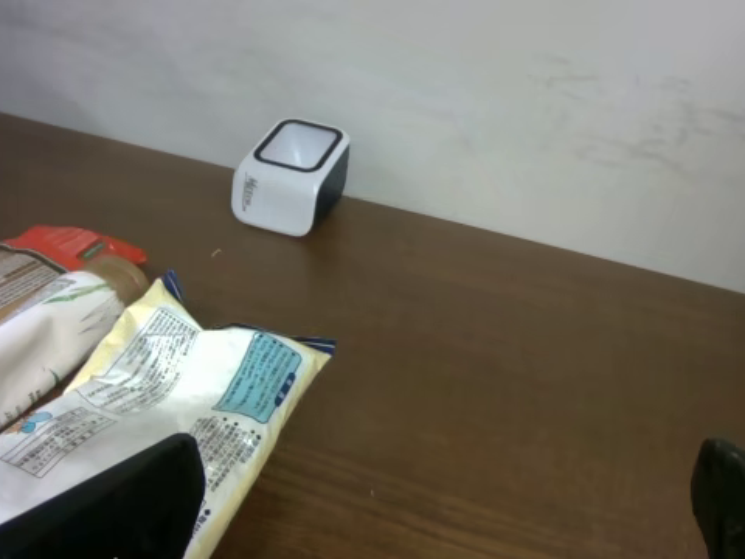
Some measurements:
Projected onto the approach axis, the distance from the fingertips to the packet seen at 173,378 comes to 6.4 in.
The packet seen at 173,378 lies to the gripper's left.
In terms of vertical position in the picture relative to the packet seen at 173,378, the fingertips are further down.
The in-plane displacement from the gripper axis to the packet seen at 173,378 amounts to 6.2 in to the left and 3.9 in down.
